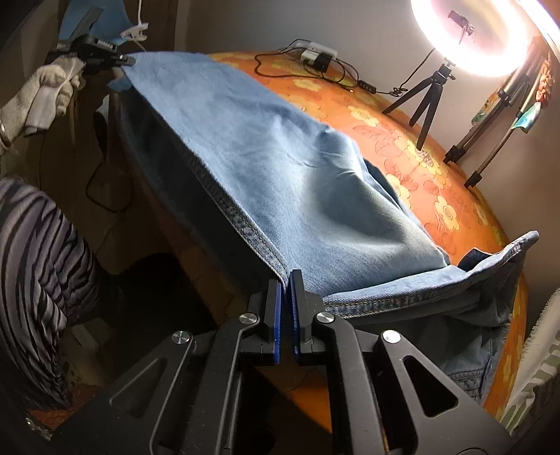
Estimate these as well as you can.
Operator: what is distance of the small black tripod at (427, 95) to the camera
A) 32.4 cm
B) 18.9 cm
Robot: A
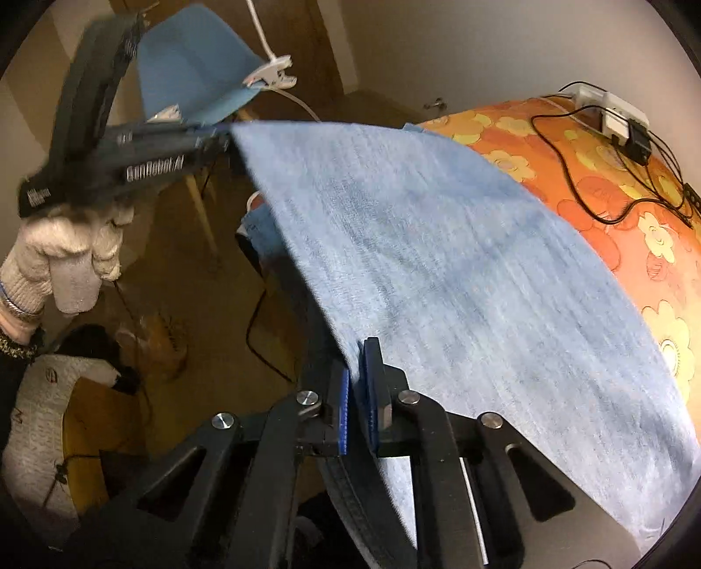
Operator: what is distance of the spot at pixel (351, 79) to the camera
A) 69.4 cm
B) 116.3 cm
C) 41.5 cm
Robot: B
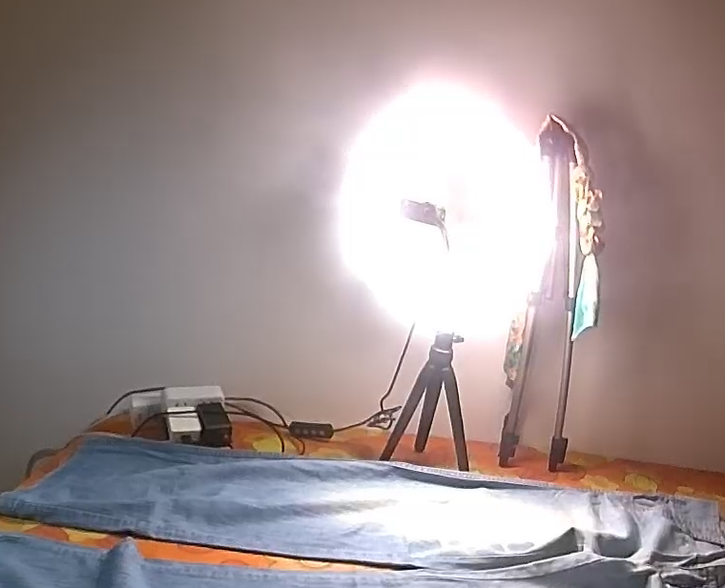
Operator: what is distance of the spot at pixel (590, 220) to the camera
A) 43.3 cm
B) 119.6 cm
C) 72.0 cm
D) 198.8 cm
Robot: C
